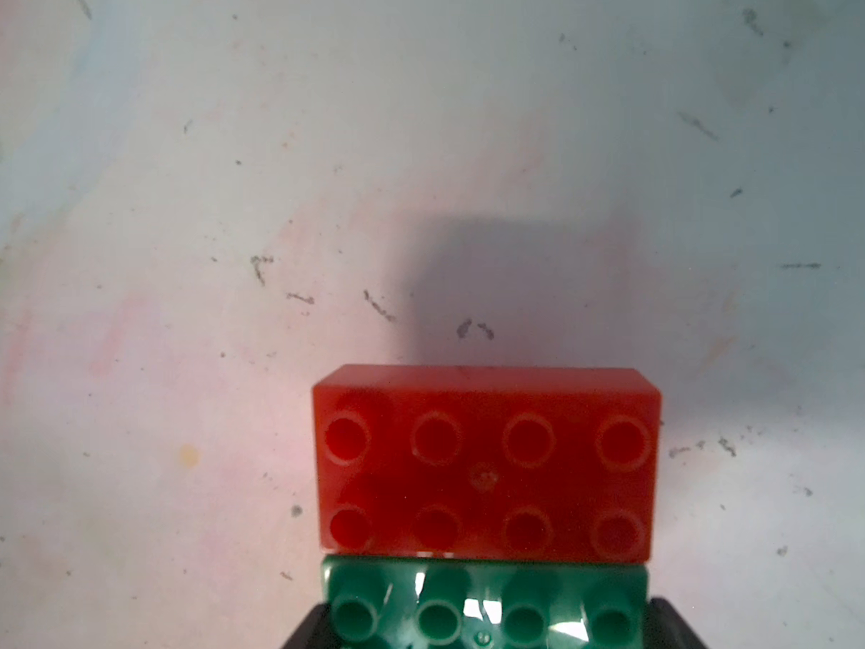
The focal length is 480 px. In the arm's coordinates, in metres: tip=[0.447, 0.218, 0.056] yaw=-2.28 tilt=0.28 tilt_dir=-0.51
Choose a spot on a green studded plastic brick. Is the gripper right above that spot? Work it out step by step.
Green studded plastic brick: pixel (483, 637)
Going straight down, the gripper lands at: (481, 621)
Offset right in the picture ~ 0.001 m
Offset up in the picture ~ -0.001 m
Picture right, in the arm's axes = (cos(yaw), sin(yaw)) = (cos(-2.28), sin(-2.28)) = (-0.651, -0.759)
Picture up, in the arm's axes = (-sin(yaw), cos(yaw)) = (0.759, -0.651)
Move = offset right * picture right + offset up * picture up = 0.001 * (-0.651, -0.759) + (-0.001) * (0.759, -0.651) = (-0.001, 0.000) m
New position = tip + move = (0.447, 0.218) + (-0.001, 0.000) = (0.446, 0.218) m
Length of the move = sqrt((-0.001)**2 + 0.000**2) = 0.001 m
Lined up (within 0.02 m)? 0.001 < 0.02, so yes
